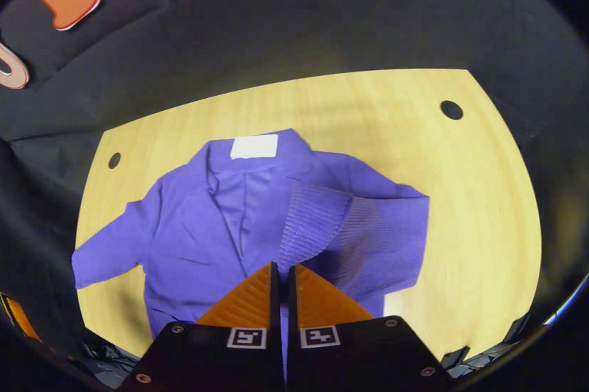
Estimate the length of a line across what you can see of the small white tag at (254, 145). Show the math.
Physical span: about 8.7 cm
Edge pixels: (232, 147), (277, 145)
Span in the image = sqrt((277 - 232)^2 + (147 - 145)^2) = 45 px
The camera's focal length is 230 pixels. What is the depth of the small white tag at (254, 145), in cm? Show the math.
Depth = focal length * physical span / span in the image = 230 * 8.7 / 45 = 44.5 cm
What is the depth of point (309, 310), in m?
0.085
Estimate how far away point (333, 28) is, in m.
0.315
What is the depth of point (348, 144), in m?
0.390
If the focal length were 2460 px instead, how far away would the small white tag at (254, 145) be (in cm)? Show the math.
Depth = focal length * physical span / span in the image = 2460 * 8.7 / 45 = 475.6 cm
